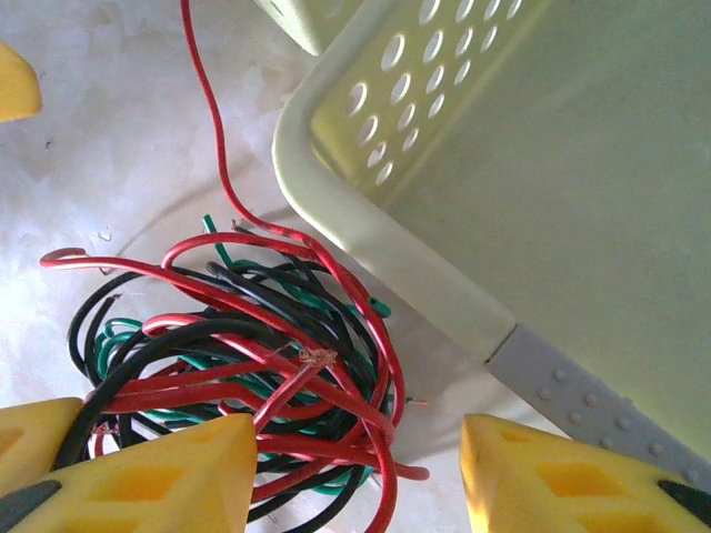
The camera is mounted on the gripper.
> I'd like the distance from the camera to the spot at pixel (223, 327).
The spot at pixel (223, 327) sits about 12.0 centimeters away.
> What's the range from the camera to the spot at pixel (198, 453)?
Roughly 7.2 centimeters.
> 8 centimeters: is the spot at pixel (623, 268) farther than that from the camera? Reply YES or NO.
YES.
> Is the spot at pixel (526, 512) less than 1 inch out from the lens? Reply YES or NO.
NO.
